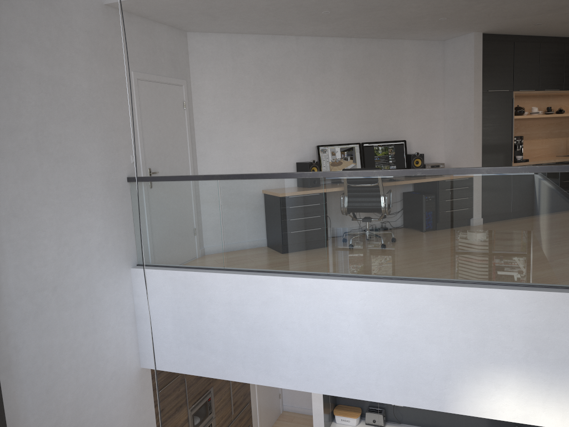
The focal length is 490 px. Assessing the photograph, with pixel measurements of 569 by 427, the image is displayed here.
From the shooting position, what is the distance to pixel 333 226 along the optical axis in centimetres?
417

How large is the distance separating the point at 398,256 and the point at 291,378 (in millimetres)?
1487

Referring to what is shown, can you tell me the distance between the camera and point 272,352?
446cm

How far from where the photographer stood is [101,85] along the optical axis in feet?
14.8

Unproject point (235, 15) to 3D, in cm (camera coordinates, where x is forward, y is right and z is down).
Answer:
(520, -52, -209)

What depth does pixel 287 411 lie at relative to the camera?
869 cm

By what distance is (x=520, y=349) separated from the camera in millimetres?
3675

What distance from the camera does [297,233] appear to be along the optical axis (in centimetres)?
430

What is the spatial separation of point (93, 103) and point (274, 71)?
260 cm

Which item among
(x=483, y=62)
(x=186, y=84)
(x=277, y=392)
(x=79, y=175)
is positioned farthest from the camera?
(x=277, y=392)

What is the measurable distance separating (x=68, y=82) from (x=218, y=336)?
2610 millimetres

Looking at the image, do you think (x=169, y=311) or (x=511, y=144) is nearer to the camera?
(x=169, y=311)

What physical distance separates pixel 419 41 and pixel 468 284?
179 inches

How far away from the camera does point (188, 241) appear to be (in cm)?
473

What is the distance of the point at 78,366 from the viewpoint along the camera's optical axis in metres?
4.28

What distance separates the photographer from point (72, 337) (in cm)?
421

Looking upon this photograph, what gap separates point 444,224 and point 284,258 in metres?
1.40

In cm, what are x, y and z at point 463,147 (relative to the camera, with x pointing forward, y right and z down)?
(717, 261, -97)

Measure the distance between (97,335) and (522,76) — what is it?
6621 mm

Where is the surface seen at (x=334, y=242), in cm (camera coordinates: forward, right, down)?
(419, 43, 24)

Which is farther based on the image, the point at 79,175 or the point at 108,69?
the point at 108,69

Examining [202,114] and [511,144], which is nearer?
[202,114]

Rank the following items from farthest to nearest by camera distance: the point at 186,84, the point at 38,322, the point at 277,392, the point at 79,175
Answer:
the point at 277,392 > the point at 186,84 > the point at 79,175 > the point at 38,322
